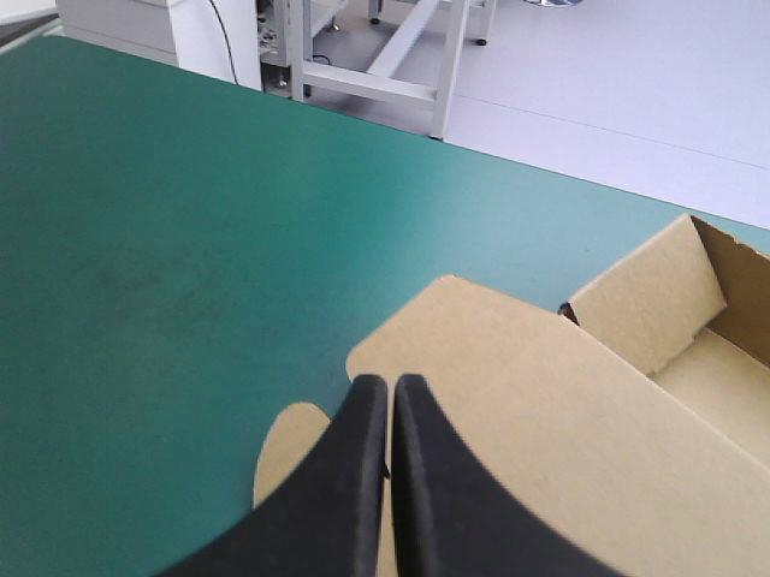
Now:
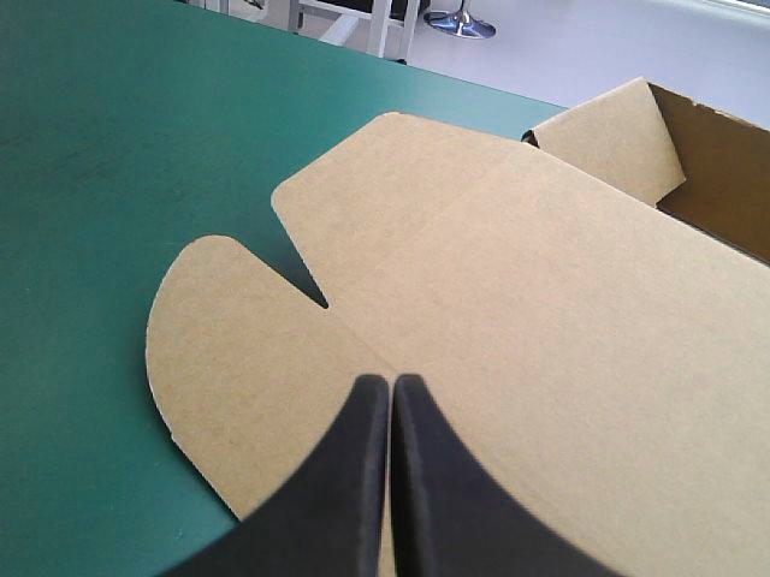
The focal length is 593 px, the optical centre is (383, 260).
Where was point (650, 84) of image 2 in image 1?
[694, 219]
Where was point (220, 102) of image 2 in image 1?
[305, 220]
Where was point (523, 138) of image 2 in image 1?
[561, 310]
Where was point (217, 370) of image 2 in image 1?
hidden
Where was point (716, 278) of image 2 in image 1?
[716, 474]
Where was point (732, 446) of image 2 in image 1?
out of view
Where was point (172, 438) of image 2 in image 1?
out of view
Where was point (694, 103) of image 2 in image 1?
[736, 241]
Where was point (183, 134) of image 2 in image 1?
[275, 261]
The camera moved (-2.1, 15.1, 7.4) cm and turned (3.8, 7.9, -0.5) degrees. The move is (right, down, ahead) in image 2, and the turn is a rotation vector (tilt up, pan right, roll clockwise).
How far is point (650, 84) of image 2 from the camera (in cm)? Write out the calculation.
Match in image 1: (694, 219)
Lens distortion: small
Without the rotation = (694, 219) rotated by (-3.8, -7.9, 0.5) degrees = (596, 262)
Parallax in y = 262 - 84 = 178 px
Pixels from centre = 262 - 260 = 2 px
Depth = (focal length × move down - pixels from centre × move ahead) / parallax = (593 × 15.1 - 2 × 7.4) / 178 = (8954.3 - 14.8) / 178 = 8939.5 / 178 = 50.2 cm
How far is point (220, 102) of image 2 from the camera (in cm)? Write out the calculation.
Match in image 1: (305, 220)
Lens distortion: small
Without the rotation = (305, 220) rotated by (-3.8, -7.9, 0.5) degrees = (220, 258)
Parallax in y = 258 - 102 = 156 px
Pixels from centre = 258 - 260 = -2 px
Depth = (focal length × move down - pixels from centre × move ahead) / parallax = (593 × 15.1 - (-2) × 7.4) / 156 = (8954.3 - (-14.8)) / 156 = 8969.1 / 156 = 57.5 cm
